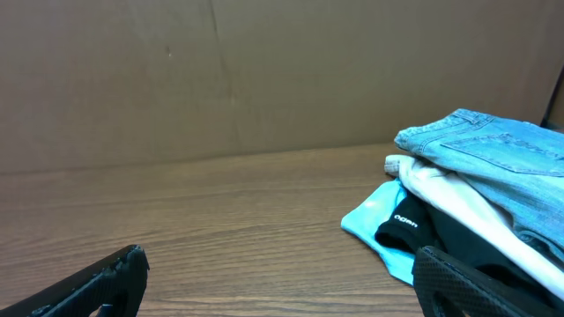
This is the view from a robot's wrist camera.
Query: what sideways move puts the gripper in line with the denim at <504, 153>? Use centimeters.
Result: right 30.1 centimeters
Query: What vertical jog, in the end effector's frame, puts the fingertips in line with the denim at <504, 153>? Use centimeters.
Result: down 8.3 centimeters
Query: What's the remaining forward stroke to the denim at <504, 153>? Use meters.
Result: 0.280 meters
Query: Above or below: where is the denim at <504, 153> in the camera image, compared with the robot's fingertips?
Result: above
